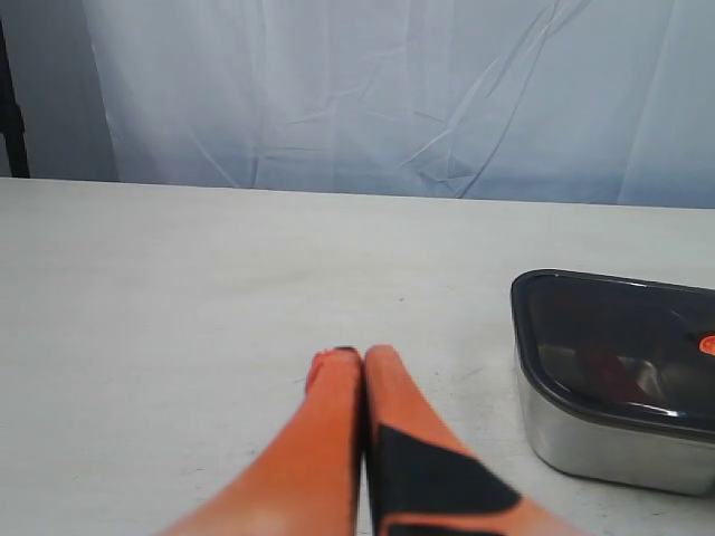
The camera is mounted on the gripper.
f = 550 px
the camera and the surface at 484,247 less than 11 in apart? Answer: no
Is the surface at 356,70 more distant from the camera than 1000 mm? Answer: no
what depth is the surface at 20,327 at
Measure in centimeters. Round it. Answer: Roughly 42 cm from the viewpoint.
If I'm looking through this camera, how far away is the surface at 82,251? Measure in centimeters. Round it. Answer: The camera is 53 cm from the surface at 82,251.
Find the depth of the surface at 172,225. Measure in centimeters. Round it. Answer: The camera is 59 cm from the surface at 172,225.
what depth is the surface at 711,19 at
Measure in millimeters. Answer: Close to 647 mm.
